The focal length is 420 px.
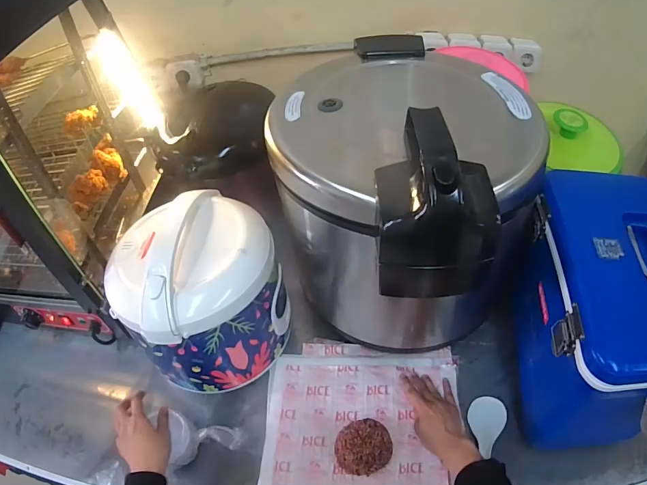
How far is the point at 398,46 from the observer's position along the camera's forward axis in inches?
24.21

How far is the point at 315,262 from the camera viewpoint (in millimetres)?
599

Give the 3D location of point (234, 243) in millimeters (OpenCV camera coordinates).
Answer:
(-118, 1, 552)

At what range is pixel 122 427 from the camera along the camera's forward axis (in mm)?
463

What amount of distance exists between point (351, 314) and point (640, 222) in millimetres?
456

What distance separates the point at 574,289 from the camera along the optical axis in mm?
407

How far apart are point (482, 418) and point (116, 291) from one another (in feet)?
1.830

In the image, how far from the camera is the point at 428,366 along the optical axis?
64.6 centimetres

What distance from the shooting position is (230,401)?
632 millimetres

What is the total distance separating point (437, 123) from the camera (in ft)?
1.294

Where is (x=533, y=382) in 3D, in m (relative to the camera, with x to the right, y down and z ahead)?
(0.302, 0.194, 0.526)

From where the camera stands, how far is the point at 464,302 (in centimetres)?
62.5

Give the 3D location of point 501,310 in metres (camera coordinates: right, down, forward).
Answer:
(0.309, 0.114, 0.677)

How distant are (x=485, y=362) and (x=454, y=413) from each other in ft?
0.445

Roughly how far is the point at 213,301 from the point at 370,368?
27.5 centimetres

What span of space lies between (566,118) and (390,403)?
1.742 feet

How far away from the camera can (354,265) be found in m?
0.598
